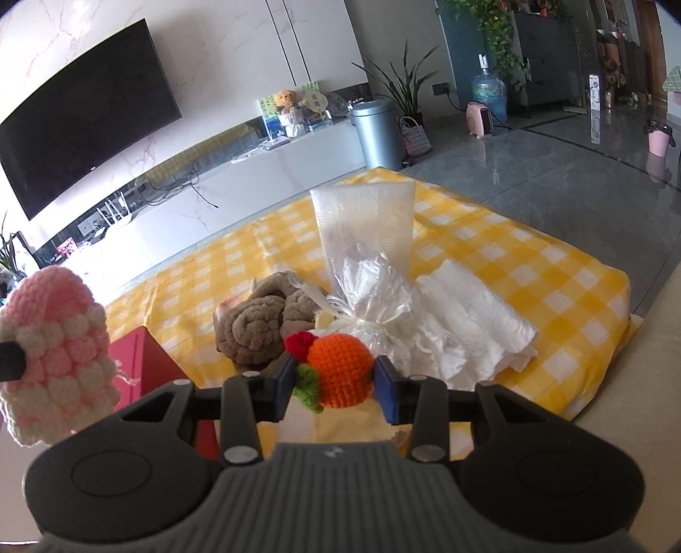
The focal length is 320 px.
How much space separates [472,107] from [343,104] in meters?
0.830

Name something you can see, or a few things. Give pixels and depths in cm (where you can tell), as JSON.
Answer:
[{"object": "tall mesh sleeve", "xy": [366, 226]}, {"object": "tied clear bag", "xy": [370, 298]}, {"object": "orange crocheted ball", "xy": [341, 368], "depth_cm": 11.8}, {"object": "yellow checked tablecloth", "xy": [532, 272], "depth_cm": 31.4}]

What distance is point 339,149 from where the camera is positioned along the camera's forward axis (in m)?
1.670

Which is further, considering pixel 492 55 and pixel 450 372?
pixel 492 55

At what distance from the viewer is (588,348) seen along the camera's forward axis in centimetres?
22.6

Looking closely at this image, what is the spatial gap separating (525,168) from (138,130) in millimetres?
1988

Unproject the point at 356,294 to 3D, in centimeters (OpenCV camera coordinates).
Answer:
(1.6, 0.6, 24.9)

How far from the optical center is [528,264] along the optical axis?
0.325 m

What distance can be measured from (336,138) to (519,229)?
147.6 centimetres

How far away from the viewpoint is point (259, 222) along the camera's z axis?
60.4 cm

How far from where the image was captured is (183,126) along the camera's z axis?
147.2 centimetres

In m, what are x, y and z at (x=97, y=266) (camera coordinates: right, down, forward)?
(-1.336, -0.117, 1.432)

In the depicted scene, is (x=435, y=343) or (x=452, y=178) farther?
(x=452, y=178)

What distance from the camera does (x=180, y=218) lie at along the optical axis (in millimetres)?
1521

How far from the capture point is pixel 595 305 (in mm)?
254

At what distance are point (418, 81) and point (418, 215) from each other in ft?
5.804

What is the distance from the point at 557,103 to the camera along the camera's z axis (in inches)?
79.88

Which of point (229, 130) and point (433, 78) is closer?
point (229, 130)
